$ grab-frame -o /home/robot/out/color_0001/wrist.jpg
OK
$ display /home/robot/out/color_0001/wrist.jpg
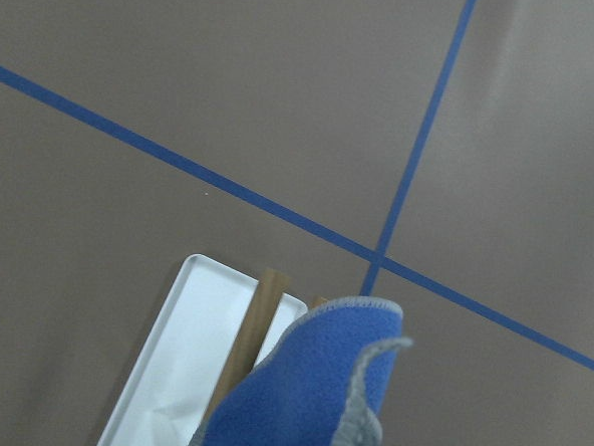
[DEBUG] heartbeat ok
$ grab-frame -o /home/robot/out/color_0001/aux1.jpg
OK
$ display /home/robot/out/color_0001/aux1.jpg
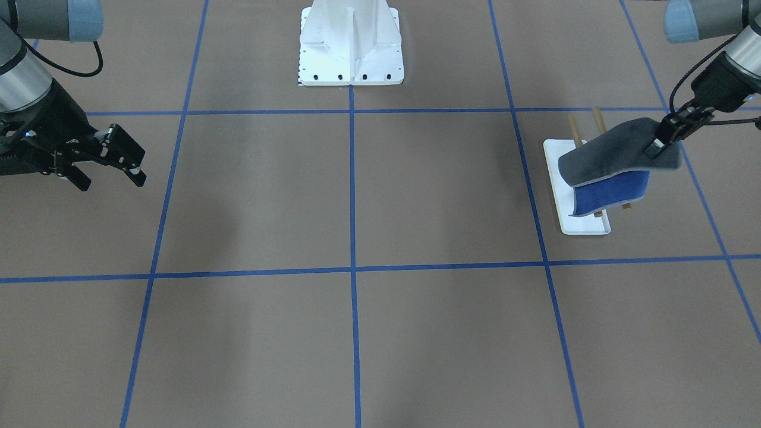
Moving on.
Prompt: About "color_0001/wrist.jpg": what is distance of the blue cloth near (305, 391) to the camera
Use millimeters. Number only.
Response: 138

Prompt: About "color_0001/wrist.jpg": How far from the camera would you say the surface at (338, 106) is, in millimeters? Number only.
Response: 413

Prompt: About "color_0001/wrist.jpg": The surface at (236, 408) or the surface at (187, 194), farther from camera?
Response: surface at (187, 194)

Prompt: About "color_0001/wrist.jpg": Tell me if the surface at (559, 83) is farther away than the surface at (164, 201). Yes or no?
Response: Yes

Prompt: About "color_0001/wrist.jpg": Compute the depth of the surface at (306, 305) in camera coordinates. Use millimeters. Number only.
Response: 388

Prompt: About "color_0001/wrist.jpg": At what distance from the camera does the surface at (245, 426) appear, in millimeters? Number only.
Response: 144

